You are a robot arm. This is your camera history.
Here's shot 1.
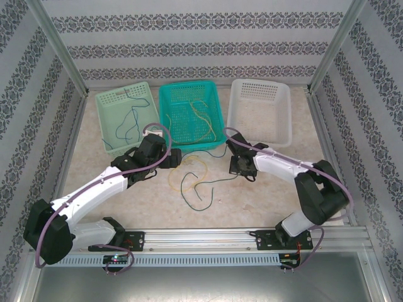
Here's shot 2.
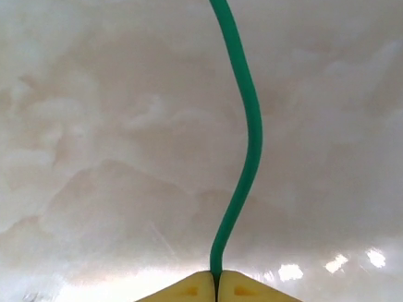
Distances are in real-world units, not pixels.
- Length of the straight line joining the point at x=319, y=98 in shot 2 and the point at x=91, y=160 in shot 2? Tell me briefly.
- 7.1 cm or so.
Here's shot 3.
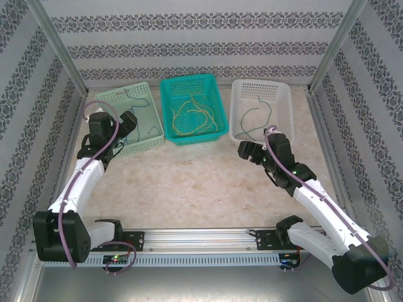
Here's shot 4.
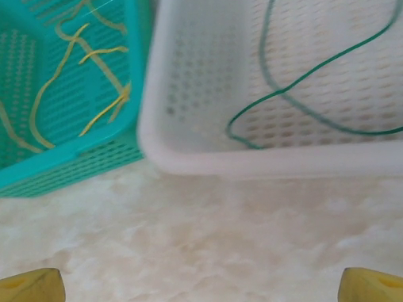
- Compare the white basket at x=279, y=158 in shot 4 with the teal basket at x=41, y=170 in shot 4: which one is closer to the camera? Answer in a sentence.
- That would be the white basket.
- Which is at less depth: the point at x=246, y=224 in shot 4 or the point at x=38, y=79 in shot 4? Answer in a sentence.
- The point at x=246, y=224 in shot 4 is closest.
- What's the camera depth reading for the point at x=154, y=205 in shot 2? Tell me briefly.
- 11.4 cm from the camera.
